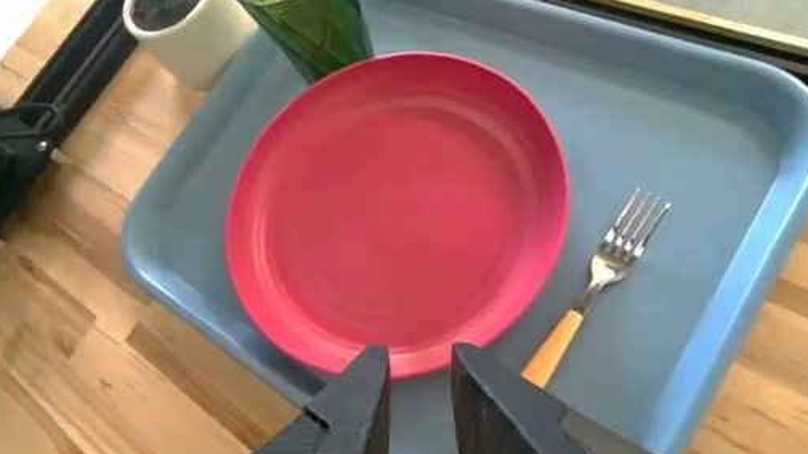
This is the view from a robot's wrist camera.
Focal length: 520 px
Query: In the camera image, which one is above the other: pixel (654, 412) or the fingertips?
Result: the fingertips
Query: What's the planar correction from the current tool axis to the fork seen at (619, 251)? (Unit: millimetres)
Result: right by 151, down by 50
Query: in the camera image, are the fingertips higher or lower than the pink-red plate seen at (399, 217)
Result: lower
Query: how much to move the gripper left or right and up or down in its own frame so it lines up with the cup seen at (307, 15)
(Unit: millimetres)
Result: left by 61, up by 100
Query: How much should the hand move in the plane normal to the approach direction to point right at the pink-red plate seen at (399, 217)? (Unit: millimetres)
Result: right by 6, down by 42
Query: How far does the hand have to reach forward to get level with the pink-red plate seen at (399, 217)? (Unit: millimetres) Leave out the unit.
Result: 292
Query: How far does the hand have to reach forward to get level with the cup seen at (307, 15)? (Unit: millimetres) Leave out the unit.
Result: 314
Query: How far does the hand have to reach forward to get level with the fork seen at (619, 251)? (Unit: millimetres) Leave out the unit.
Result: 235
